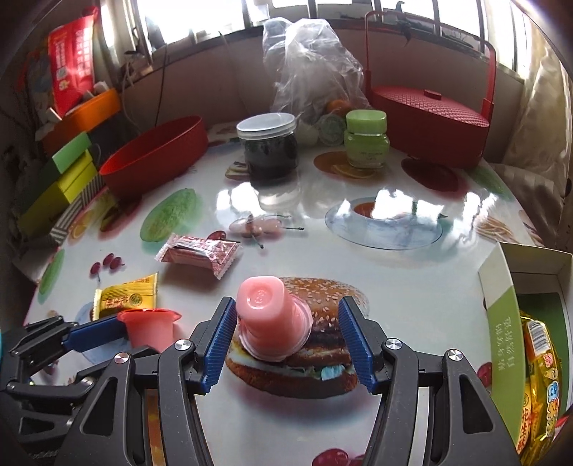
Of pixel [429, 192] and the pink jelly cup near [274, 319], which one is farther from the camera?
Pixel [429, 192]
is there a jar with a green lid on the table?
yes, near the back
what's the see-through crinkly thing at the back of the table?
a clear plastic bag
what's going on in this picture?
a black robot gripper with orange-red fingertips is reaching over a food-patterned tabletop with a pink cup, snack packets, jars, baskets and boxes on it.
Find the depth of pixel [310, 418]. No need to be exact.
0.09 meters
